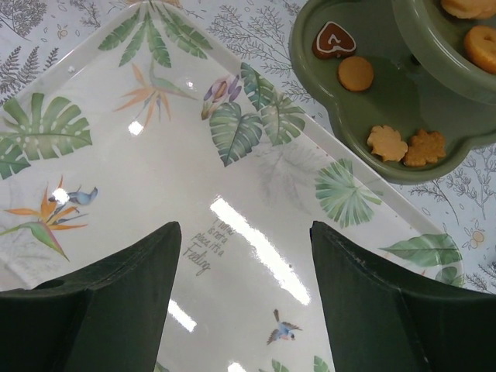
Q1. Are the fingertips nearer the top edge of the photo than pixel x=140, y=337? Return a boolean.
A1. true

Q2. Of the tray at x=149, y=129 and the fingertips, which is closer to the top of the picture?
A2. the tray at x=149, y=129

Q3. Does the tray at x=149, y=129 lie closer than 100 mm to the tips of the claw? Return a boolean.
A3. false

